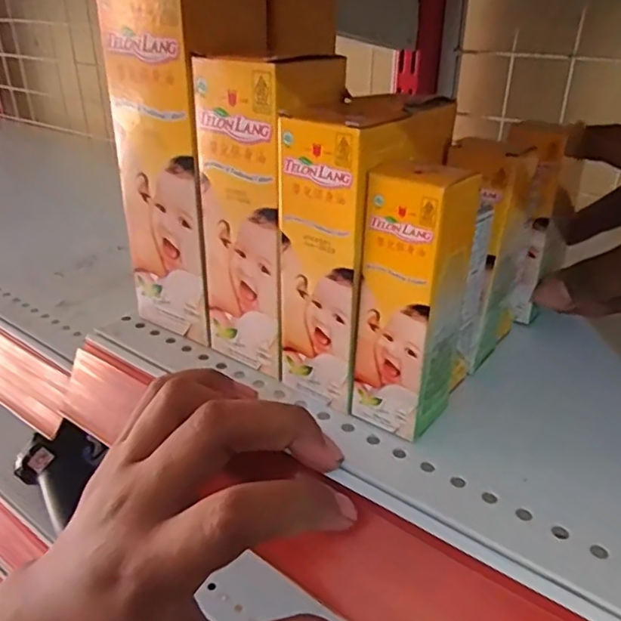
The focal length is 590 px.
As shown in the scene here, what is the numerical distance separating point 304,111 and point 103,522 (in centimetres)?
17.9

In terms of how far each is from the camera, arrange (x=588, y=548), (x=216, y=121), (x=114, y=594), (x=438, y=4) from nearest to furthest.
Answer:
(x=588, y=548) → (x=114, y=594) → (x=216, y=121) → (x=438, y=4)

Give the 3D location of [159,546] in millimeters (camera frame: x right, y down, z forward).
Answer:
(-54, 84, 209)

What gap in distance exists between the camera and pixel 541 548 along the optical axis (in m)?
0.20

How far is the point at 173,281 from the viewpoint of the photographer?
0.985 ft

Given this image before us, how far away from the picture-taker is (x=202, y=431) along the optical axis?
21.3 centimetres

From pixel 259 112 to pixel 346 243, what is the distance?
61 mm

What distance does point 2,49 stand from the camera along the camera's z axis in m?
0.96

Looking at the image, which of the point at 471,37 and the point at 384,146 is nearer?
the point at 384,146

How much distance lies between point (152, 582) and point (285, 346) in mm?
108

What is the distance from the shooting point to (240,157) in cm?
24.2

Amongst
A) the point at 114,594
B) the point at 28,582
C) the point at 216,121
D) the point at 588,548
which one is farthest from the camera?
the point at 28,582

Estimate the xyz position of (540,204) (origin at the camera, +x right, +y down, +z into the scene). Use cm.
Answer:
(11.7, -5.4, 29.9)

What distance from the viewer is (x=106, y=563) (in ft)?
0.73

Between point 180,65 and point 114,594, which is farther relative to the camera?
point 180,65

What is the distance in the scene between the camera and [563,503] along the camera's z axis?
21.3 cm

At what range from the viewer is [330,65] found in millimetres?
239

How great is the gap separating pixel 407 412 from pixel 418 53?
0.37 m

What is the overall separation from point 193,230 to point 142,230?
0.04 meters

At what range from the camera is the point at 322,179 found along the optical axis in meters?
0.22

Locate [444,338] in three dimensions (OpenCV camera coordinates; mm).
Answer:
(53, 11, 232)

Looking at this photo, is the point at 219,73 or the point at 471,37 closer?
the point at 219,73

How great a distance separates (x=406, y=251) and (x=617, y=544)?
0.12 m
